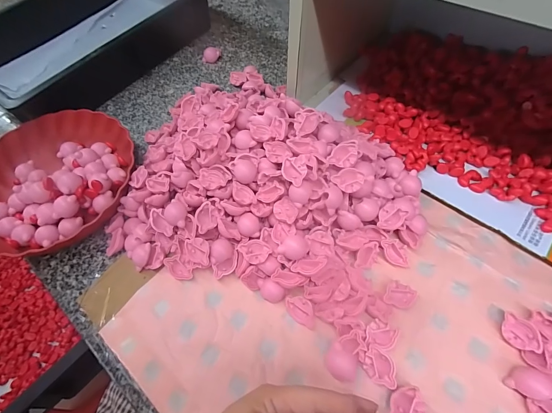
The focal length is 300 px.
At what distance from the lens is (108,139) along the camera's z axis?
0.455 meters

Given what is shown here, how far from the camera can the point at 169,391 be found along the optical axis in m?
0.307

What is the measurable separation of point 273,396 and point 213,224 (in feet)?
0.621

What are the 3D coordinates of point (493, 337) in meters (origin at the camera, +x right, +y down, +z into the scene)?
(0.218, 0.132, 0.332)

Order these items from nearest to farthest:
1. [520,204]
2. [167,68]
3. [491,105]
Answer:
1. [520,204]
2. [491,105]
3. [167,68]

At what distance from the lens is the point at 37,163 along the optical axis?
0.460m

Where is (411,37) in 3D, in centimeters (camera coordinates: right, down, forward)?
(23.5, -30.1, 53.7)

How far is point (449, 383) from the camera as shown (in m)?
0.315

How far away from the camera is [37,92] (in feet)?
1.441

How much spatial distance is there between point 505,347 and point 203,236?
33.5cm

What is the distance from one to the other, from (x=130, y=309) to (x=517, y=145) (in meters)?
0.535

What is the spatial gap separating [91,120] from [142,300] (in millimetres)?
302

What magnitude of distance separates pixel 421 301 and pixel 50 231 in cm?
45.7

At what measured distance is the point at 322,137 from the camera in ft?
1.265

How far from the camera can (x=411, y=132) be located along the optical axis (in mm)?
441

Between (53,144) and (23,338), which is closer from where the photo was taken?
(53,144)

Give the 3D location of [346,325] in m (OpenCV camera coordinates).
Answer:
(0.070, 0.121, 0.322)

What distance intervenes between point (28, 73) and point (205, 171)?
0.496 m

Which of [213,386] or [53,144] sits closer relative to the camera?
[213,386]

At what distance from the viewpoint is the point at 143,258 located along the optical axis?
358 millimetres

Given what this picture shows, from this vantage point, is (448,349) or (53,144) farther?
(53,144)

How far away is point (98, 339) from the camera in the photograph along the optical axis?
0.331 m

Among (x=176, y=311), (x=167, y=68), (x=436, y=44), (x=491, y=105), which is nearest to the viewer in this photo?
(x=176, y=311)
